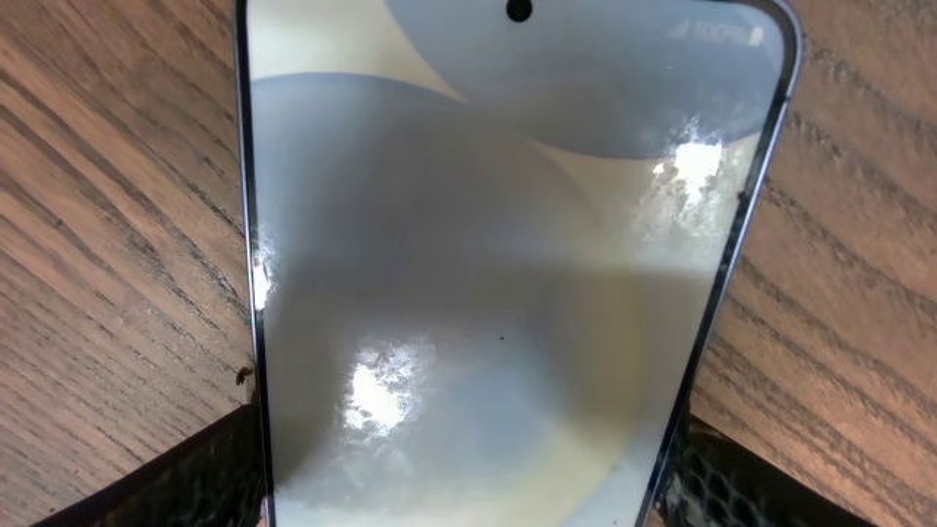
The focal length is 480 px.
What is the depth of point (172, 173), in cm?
7.8
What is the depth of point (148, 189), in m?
0.08
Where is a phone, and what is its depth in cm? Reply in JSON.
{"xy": [505, 151], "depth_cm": 7.3}
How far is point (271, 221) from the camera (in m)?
0.08
